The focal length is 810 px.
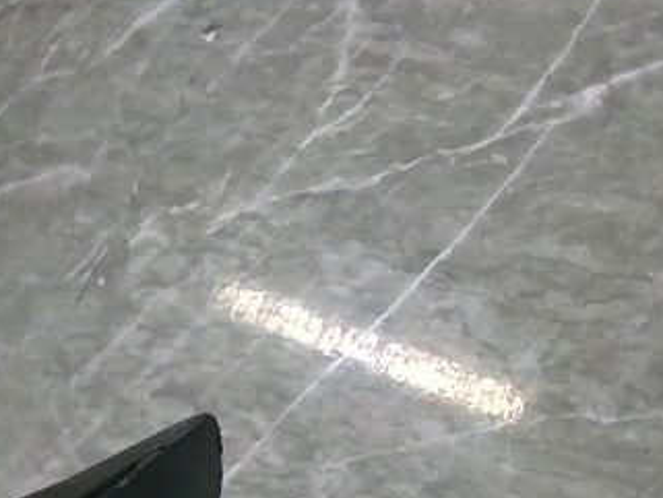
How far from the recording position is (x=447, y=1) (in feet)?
1.508

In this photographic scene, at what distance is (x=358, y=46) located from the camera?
1.546 feet

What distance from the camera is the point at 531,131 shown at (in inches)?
16.16

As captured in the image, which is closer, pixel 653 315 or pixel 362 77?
pixel 653 315

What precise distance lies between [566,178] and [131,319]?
245mm

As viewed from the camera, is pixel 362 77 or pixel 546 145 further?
pixel 362 77

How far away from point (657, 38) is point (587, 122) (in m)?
0.058

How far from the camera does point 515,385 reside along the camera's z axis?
1.200ft

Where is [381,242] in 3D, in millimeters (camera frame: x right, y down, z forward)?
(26, -3, 420)

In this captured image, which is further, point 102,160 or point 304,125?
point 102,160

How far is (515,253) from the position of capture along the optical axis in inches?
15.35

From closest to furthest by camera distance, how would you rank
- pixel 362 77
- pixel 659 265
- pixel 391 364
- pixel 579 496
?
pixel 579 496, pixel 659 265, pixel 391 364, pixel 362 77

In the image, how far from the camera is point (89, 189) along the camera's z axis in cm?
50.7

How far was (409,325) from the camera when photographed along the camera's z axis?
1.303ft

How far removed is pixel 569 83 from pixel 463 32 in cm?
6.9

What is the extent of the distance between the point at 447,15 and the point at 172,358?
9.34 inches

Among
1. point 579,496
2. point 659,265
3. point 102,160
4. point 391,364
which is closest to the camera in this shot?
point 579,496

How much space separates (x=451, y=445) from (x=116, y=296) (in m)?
0.210

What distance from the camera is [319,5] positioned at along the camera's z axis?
0.493 m

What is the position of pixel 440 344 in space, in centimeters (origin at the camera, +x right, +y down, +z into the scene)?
(5.3, 4.6, 38.8)

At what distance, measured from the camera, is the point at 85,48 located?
550mm

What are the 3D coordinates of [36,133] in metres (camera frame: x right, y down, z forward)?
(-0.177, -0.069, 0.539)

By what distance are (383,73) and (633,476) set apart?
0.829ft
